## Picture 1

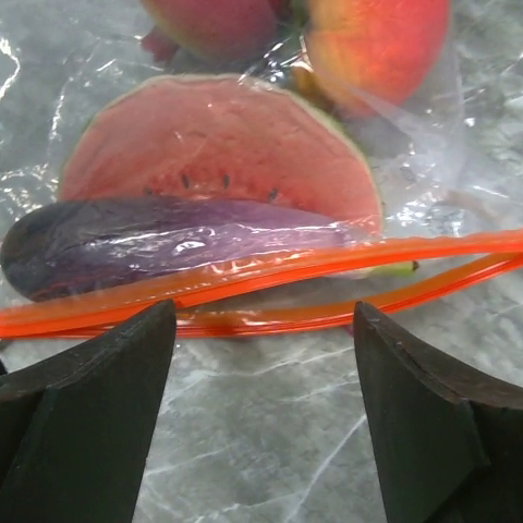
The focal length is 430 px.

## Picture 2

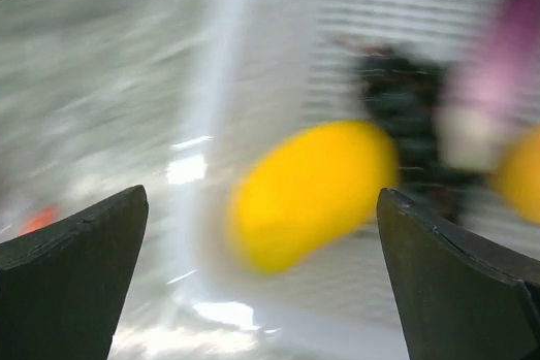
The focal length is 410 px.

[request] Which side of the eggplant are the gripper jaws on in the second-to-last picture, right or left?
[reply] right
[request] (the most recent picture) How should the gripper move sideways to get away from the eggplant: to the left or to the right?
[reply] left
